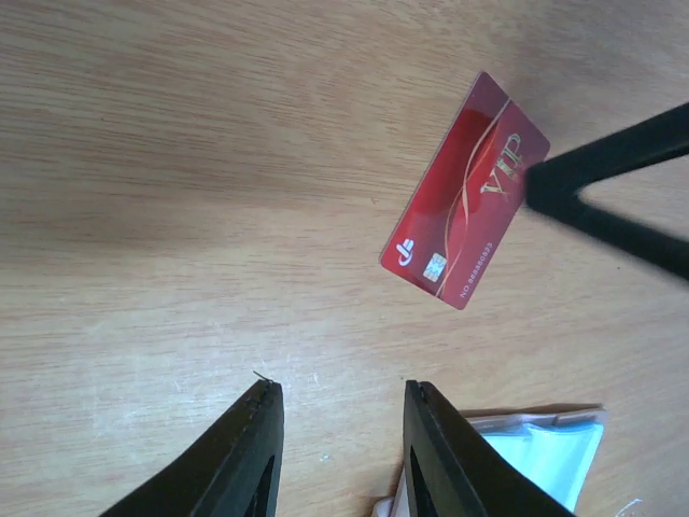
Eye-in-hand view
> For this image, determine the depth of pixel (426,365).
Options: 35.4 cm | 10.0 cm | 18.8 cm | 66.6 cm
18.8 cm
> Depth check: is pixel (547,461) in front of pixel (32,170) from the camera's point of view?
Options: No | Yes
No
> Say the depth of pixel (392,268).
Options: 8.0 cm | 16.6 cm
16.6 cm
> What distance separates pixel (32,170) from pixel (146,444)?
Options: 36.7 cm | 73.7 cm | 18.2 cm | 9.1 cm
9.1 cm
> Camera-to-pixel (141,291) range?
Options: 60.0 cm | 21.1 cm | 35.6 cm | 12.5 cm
12.5 cm
